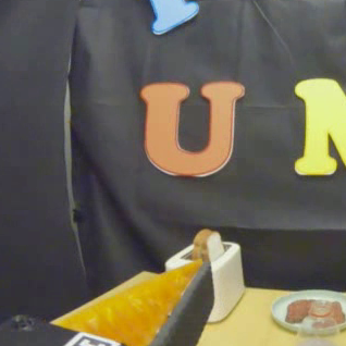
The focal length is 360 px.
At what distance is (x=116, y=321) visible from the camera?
0.366 feet

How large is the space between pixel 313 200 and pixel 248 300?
342 millimetres

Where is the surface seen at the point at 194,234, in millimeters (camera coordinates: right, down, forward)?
(53, 198, 1004)

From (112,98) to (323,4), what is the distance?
2.400 ft

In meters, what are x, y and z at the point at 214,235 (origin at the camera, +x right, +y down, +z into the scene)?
(0.089, 0.164, 0.806)

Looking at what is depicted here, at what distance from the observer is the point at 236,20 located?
97.9 centimetres

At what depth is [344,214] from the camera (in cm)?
83.7

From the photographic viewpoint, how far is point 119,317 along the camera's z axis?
11.4 cm

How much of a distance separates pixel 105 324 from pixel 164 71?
1.045 m

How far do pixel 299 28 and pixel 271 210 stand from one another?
0.604m

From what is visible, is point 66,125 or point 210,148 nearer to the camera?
point 210,148

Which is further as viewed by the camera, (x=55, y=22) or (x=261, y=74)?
(x=55, y=22)

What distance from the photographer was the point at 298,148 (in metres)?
0.895

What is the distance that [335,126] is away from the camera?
33.84 inches

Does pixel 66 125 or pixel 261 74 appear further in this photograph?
pixel 66 125

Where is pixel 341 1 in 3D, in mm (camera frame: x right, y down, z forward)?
(468, -588, 855)

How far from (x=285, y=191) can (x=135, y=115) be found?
1.734 ft

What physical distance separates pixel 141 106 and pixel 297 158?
51.1 centimetres

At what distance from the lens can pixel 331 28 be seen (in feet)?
2.853

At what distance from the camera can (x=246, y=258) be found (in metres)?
0.940

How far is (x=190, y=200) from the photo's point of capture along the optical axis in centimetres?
100.5
